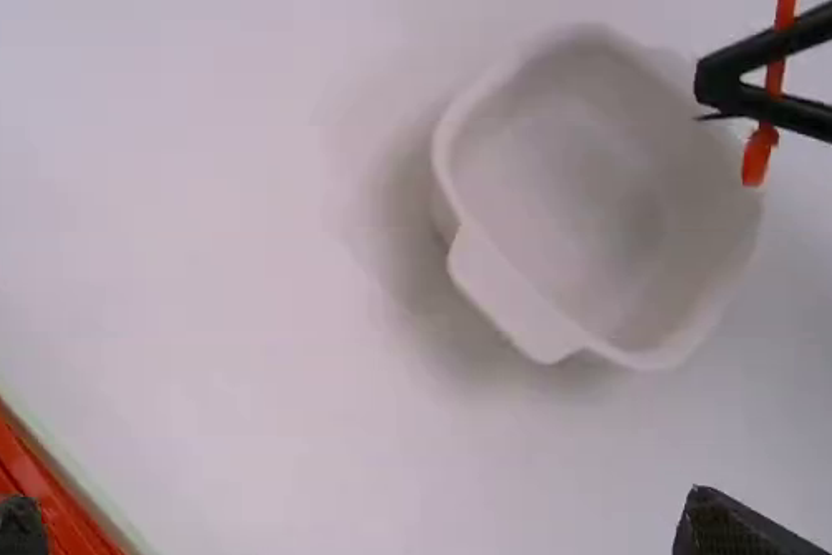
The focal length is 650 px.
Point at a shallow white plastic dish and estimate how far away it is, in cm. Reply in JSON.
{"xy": [595, 211], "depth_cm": 33.9}
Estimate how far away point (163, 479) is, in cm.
20.3
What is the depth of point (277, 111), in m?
0.289
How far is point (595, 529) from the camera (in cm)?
25.5
